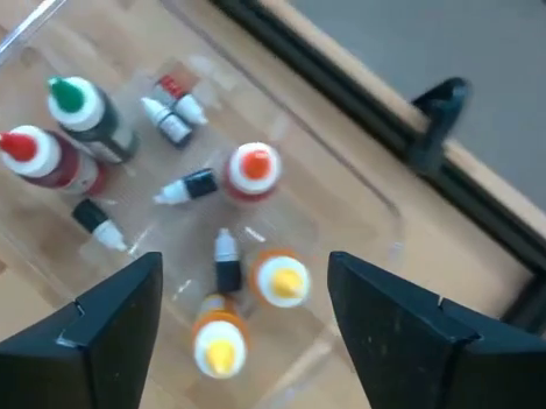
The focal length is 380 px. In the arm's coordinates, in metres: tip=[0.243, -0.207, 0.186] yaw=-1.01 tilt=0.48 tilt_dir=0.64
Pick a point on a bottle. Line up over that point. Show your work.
Bottle: at (55, 167)
Where the gripper would land: (241, 260)
Gap right in the image ~ -0.111 m
Gap up in the image ~ 0.055 m
Image right, in the arm's axes = (cos(yaw), sin(yaw)) = (cos(-1.01), sin(-1.01)) = (0.532, -0.847)
Image up, in the arm's axes = (-sin(yaw), cos(yaw)) = (0.847, 0.532)
Move = gap right * image right + gap up * image up = -0.111 * (0.532, -0.847) + 0.055 * (0.847, 0.532) = (-0.012, 0.123) m
New position = tip + move = (0.243, -0.207) + (-0.012, 0.123) = (0.231, -0.084) m
Distance to move = sqrt((-0.012)**2 + 0.123**2) = 0.124 m
Lined up before moving (within 0.02 m)? 0.124 >= 0.02, so no
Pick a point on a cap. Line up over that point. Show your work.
Cap: at (16, 143)
Where the gripper would land: (241, 260)
Gap right in the image ~ -0.120 m
Gap up in the image ~ 0.062 m
Image right, in the arm's axes = (cos(yaw), sin(yaw)) = (cos(-1.01), sin(-1.01)) = (0.532, -0.847)
Image up, in the arm's axes = (-sin(yaw), cos(yaw)) = (0.847, 0.532)
Move = gap right * image right + gap up * image up = -0.120 * (0.532, -0.847) + 0.062 * (0.847, 0.532) = (-0.011, 0.135) m
New position = tip + move = (0.243, -0.207) + (-0.011, 0.135) = (0.232, -0.072) m
Distance to move = sqrt((-0.011)**2 + 0.135**2) = 0.135 m
Lined up before moving (within 0.02 m)? 0.135 >= 0.02, so no
